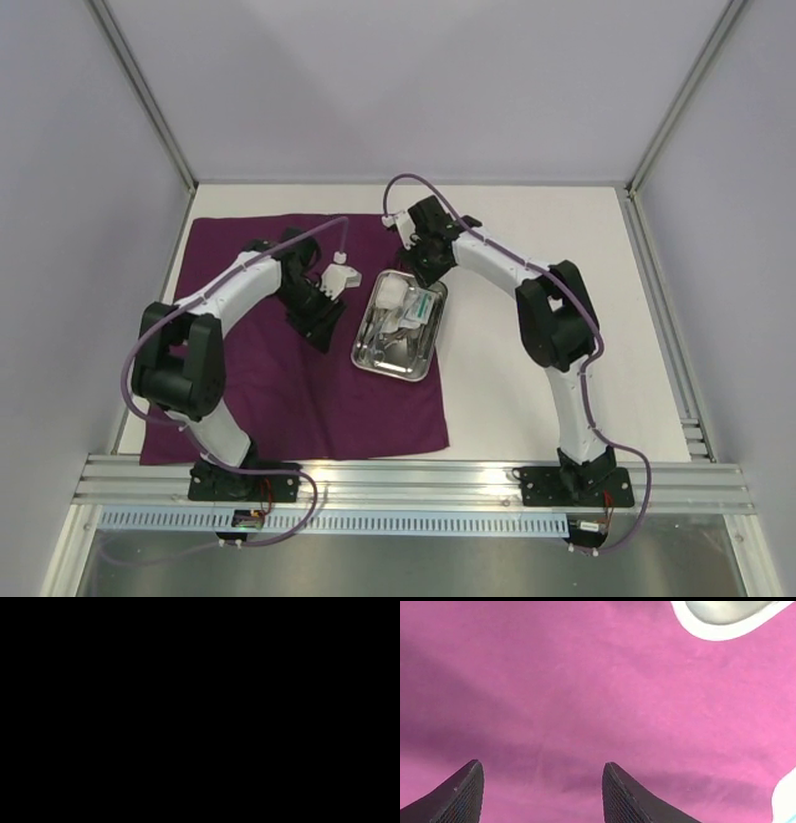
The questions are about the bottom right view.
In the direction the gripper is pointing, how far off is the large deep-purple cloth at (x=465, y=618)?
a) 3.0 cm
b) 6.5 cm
b)

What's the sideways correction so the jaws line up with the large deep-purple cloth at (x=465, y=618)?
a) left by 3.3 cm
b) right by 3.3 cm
a)

